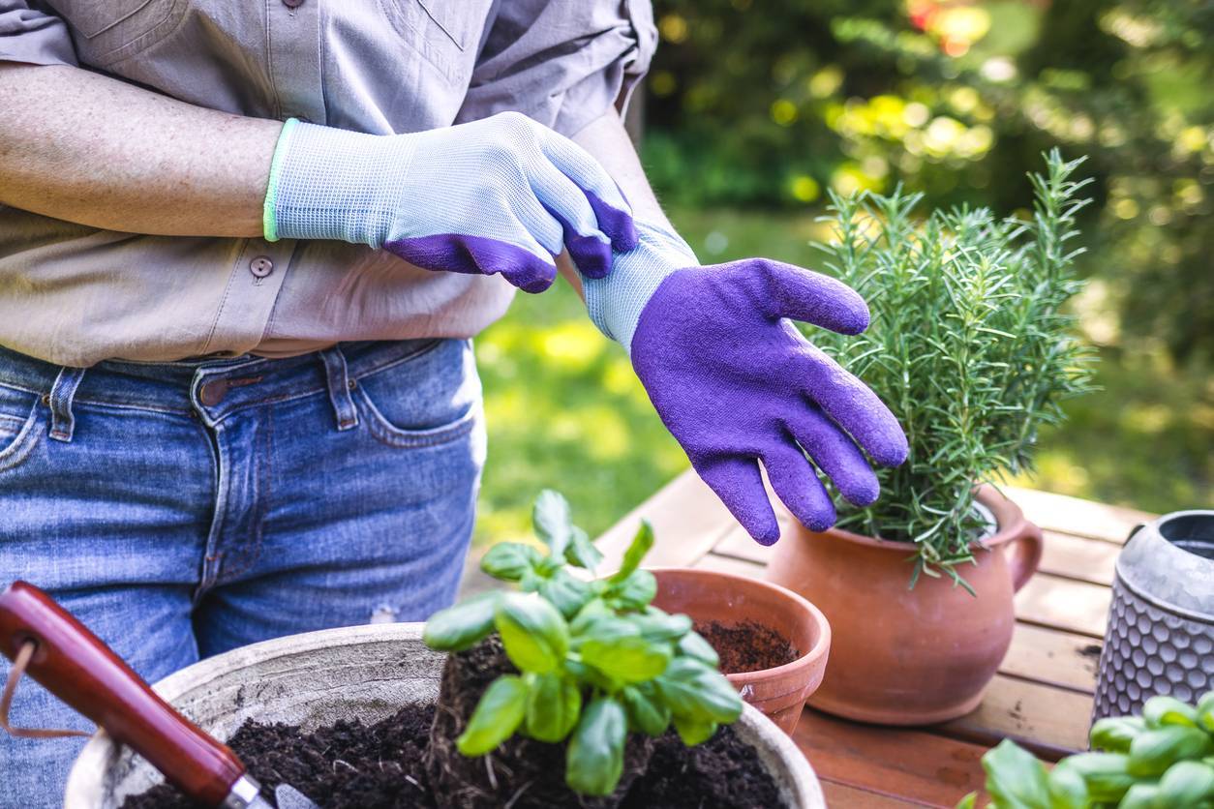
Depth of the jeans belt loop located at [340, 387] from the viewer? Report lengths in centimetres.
It's roughly 108.0 cm from the lens.

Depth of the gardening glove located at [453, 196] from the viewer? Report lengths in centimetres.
It's roughly 94.0 cm from the lens.

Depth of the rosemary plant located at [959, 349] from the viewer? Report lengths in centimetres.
It's roughly 97.9 cm from the lens.

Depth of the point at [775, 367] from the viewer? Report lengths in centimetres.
It's roughly 94.6 cm from the lens.

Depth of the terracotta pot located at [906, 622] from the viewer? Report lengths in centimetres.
It's roughly 101.1 cm from the lens.

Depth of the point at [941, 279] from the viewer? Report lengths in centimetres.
It's roughly 99.5 cm from the lens.

